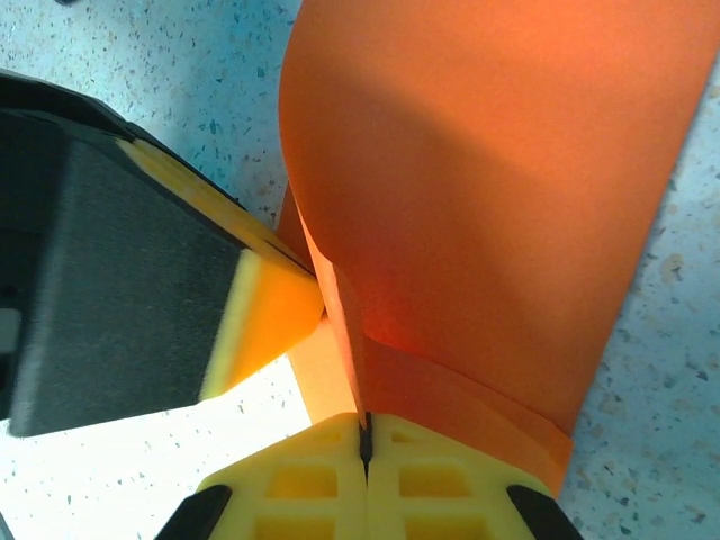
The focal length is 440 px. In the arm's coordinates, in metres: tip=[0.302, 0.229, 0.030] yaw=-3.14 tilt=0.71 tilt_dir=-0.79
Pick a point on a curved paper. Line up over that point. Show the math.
Curved paper: at (484, 169)
Where the gripper would land: (404, 417)
Error right in the image ~ 0.020 m
Error up in the image ~ 0.059 m
Image right, in the arm's axes = (cos(yaw), sin(yaw)) = (cos(-3.14), sin(-3.14)) = (-1.000, -0.002)
Image up, in the arm's axes = (-sin(yaw), cos(yaw)) = (0.002, -1.000)
Move = error right * image right + error up * image up = 0.020 * (-1.000, -0.002) + 0.059 * (0.002, -1.000) = (-0.020, -0.059) m
Goal = tip + move = (0.302, 0.229) + (-0.020, -0.059) = (0.282, 0.170) m
Length of the move = sqrt((-0.020)**2 + (-0.059)**2) = 0.062 m
Lined up before the move (within 0.02 m)? 0.062 >= 0.02, so no
